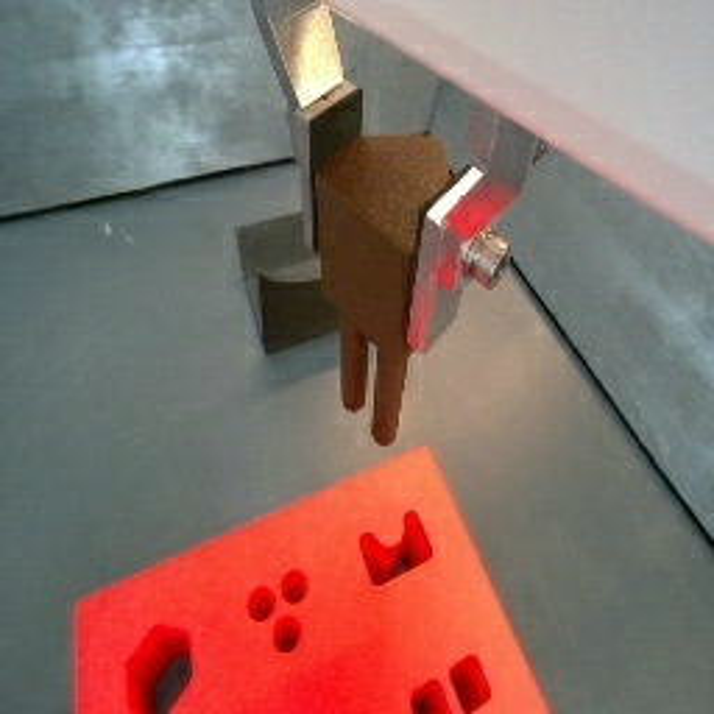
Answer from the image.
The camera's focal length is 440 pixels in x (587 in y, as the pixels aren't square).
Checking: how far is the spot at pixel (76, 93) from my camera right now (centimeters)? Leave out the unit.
48.0
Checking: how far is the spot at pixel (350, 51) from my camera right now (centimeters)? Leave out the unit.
57.3
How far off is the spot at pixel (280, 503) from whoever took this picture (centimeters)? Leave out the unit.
33.6
